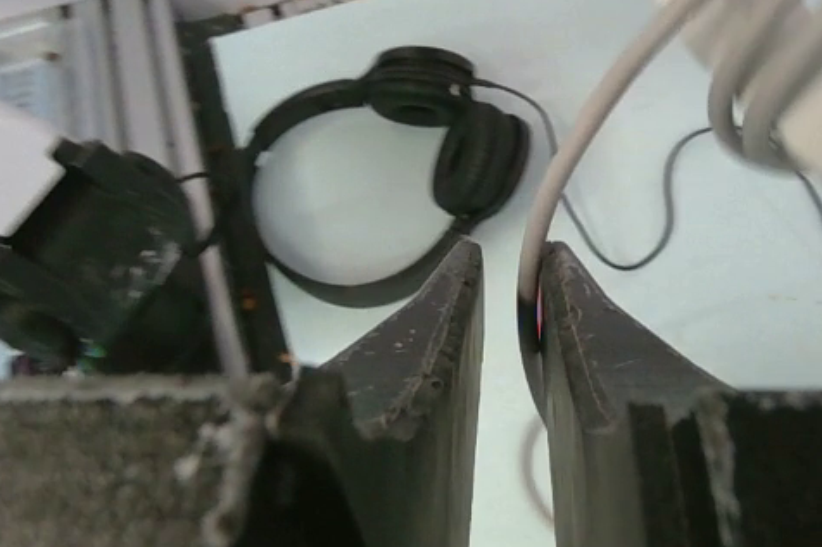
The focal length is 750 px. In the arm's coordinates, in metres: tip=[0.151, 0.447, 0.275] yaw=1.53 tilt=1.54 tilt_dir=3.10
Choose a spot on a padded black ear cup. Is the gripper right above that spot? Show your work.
Padded black ear cup: pixel (487, 138)
Where the gripper would land: (524, 540)
Error right in the picture ≈ -0.017 m
Error up in the picture ≈ 0.192 m
Picture right, in the arm's axes = (cos(yaw), sin(yaw)) = (cos(1.53), sin(1.53)) = (0.041, 0.999)
Picture up, in the arm's axes = (-sin(yaw), cos(yaw)) = (-0.999, 0.041)
Move = error right · picture right + error up · picture up = -0.017 · (0.041, 0.999) + 0.192 · (-0.999, 0.041) = (-0.193, -0.009) m
Goal = tip + move = (0.151, 0.447) + (-0.193, -0.009) = (-0.042, 0.438) m
Length of the move = √((-0.193)² + (-0.009)²) = 0.193 m
Lined up (within 0.02 m)? 0.193 ≥ 0.02, so no
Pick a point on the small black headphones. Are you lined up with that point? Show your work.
Small black headphones: pixel (417, 83)
Where the gripper would land: (524, 540)
Error right in the picture ≈ -0.061 m
Error up in the picture ≈ 0.239 m
Picture right, in the arm's axes = (cos(yaw), sin(yaw)) = (cos(1.53), sin(1.53)) = (0.041, 0.999)
Picture up, in the arm's axes = (-sin(yaw), cos(yaw)) = (-0.999, 0.041)
Move = error right · picture right + error up · picture up = -0.061 · (0.041, 0.999) + 0.239 · (-0.999, 0.041) = (-0.241, -0.051) m
Goal = tip + move = (0.151, 0.447) + (-0.241, -0.051) = (-0.090, 0.396) m
Length of the move = √((-0.241)² + (-0.051)²) = 0.246 m
Lined up (within 0.02 m)? 0.246 ≥ 0.02, so no
